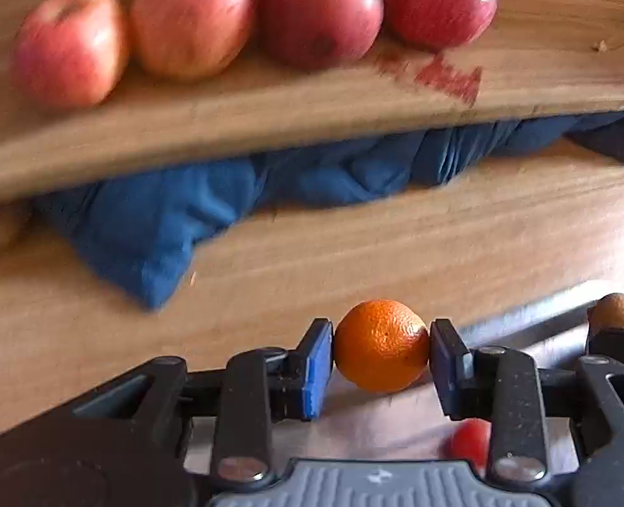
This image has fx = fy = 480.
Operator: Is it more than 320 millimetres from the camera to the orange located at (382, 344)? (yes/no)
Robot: No.
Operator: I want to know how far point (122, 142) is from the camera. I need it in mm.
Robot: 207 millimetres.
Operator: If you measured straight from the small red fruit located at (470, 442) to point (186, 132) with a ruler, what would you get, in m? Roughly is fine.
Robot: 0.19 metres.
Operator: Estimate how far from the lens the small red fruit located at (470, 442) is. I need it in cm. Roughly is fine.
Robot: 19 centimetres.
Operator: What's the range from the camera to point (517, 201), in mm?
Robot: 288 millimetres.
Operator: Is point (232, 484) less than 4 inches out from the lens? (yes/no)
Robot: Yes.
